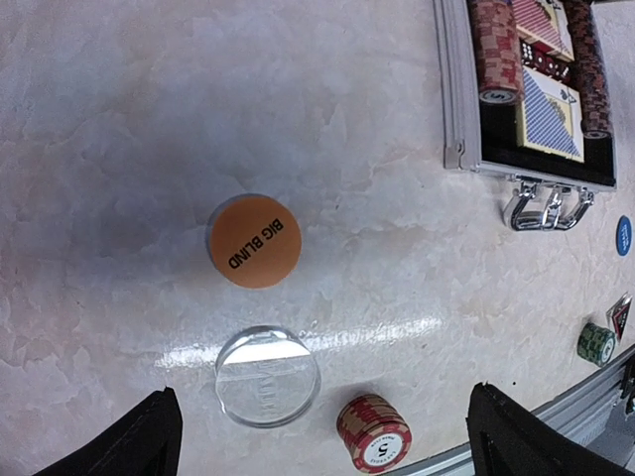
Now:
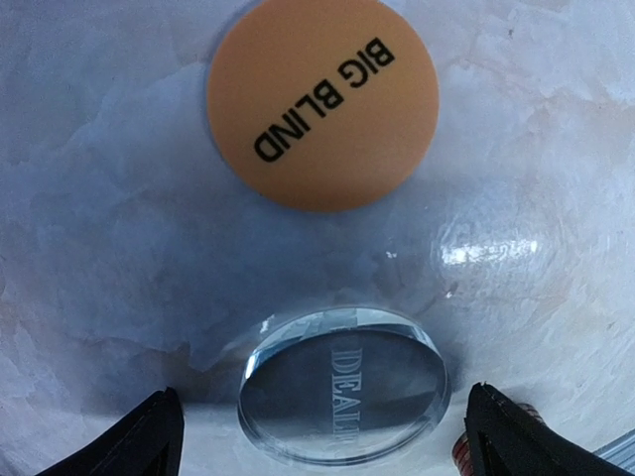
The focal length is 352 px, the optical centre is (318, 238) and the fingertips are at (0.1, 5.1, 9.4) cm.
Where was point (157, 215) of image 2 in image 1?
[183, 288]
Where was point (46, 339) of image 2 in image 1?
[101, 356]
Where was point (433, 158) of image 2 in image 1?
[299, 265]
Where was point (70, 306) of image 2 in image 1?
[125, 335]
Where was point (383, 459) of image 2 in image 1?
[291, 425]
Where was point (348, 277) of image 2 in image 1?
[266, 317]
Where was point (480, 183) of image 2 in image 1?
[323, 275]
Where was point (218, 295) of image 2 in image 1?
[208, 326]
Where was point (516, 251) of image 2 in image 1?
[345, 304]
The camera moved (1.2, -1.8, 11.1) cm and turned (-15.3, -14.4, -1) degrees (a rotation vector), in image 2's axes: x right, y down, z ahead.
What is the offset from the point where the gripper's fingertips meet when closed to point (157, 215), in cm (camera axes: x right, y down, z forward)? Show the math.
In image 1: (183, 288)
Lens distortion: small
Corrected for the turn = (183, 288) rotated by (15.3, 14.4, 1) degrees = (278, 191)
Parallax in x = 278 - 157 = 121 px
Pixels from centre = 278 - 318 = -40 px
Depth = (focal length · move right - pixels from centre · move ahead) / parallax = (352 · 1.2 - (-40) · 11.1) / 121 = (422.4 - (-444)) / 121 = 866.4 / 121 = 7.2 cm
Right of the camera ≈ -3.5 cm
Down from the camera ≈ -0.5 cm
From the fingertips = (right, down, depth) - fingertips = (-3.5, -0.5, 7.2) - (0.1, 5.1, 9.4) = (-3.6, -5.6, -2.2) cm
Between the fingers? no
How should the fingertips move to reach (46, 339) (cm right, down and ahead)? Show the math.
In image 1: (101, 356)
Lens distortion: large, but it has little effect on this depth
Corrected for the turn = (101, 356) rotated by (15.3, 14.4, 1) degrees = (215, 248)
Parallax in x = 215 - 46 = 169 px
Pixels from centre = 215 - 318 = -103 px
Depth = (focal length · move right - pixels from centre · move ahead) / parallax = (352 · 1.2 - (-103) · 11.1) / 169 = (422.4 - (-1143.3)) / 169 = 1565.7 / 169 = 9.3 cm
Right of the camera ≈ -9.5 cm
Down from the camera ≈ 3.5 cm
From the fingertips = (right, down, depth) - fingertips = (-9.5, 3.5, 9.3) - (0.1, 5.1, 9.4) = (-9.6, -1.6, -0.1) cm
Between the fingers? no
